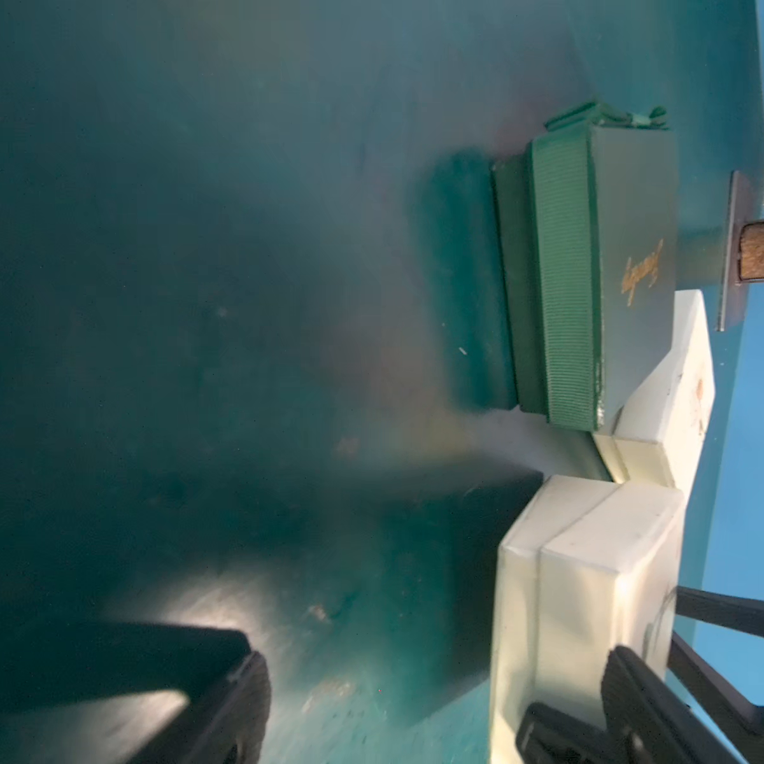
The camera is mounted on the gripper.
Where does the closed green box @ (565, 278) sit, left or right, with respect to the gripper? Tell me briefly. right
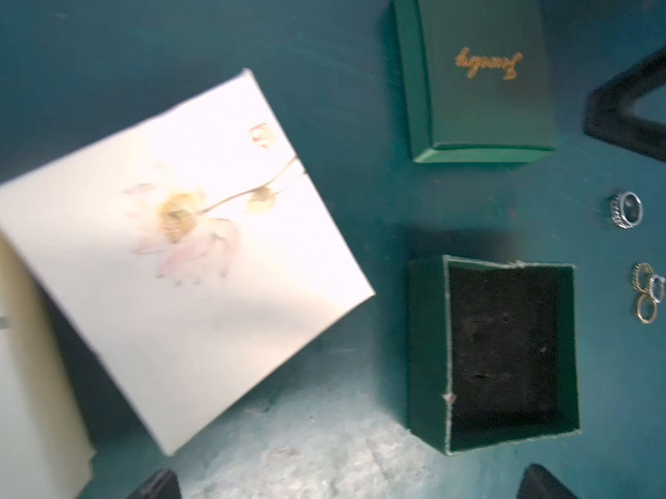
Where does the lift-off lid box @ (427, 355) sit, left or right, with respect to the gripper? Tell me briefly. right
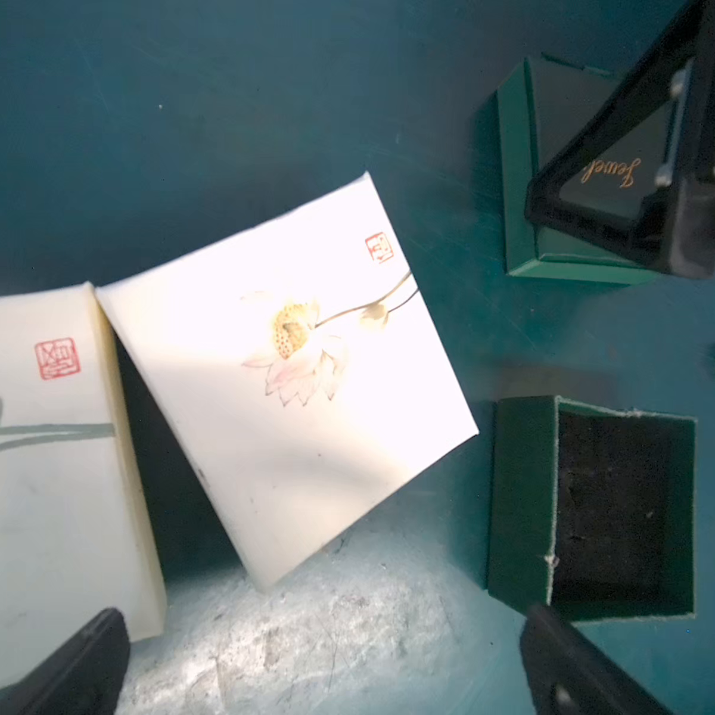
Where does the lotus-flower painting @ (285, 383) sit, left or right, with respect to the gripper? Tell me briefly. left
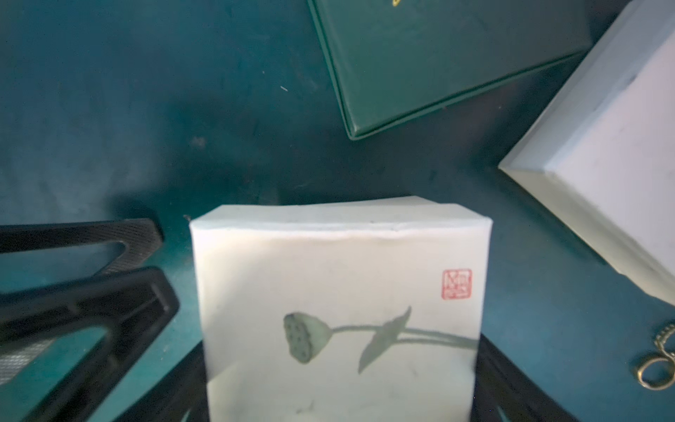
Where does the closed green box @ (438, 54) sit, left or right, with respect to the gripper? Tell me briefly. right
